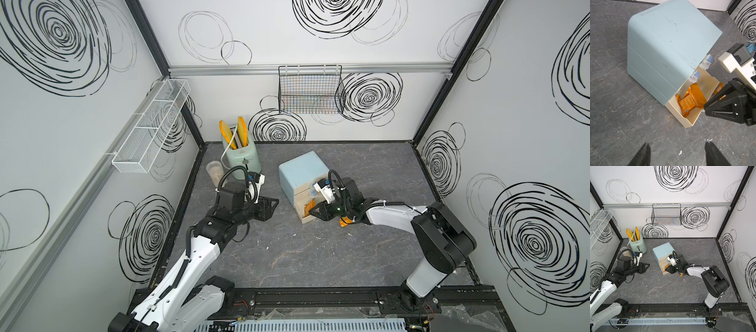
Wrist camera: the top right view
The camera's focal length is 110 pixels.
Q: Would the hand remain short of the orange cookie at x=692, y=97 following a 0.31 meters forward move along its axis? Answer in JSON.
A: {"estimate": false}
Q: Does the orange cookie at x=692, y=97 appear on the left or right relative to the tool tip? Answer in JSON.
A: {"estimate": "right"}
